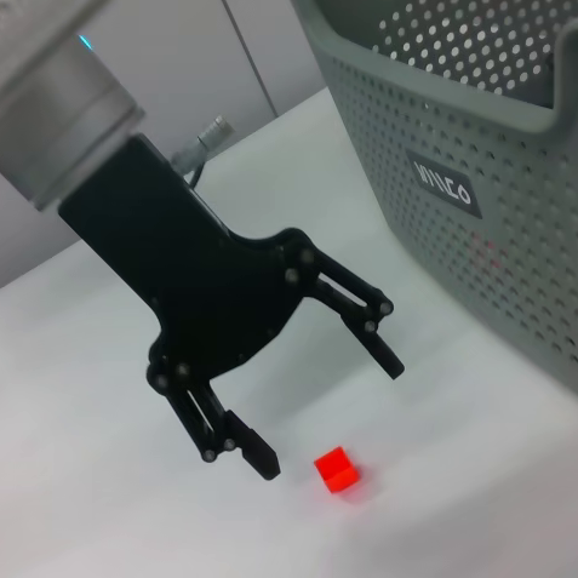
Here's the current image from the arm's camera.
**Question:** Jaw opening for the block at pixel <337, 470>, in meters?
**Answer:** Roughly 0.016 m.

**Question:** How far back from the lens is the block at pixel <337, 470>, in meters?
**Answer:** Roughly 0.340 m.

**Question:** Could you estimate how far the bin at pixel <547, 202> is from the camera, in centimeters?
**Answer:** It's 24.8 cm away.

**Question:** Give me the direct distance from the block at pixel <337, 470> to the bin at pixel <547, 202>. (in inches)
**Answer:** Straight line: 6.2 in.

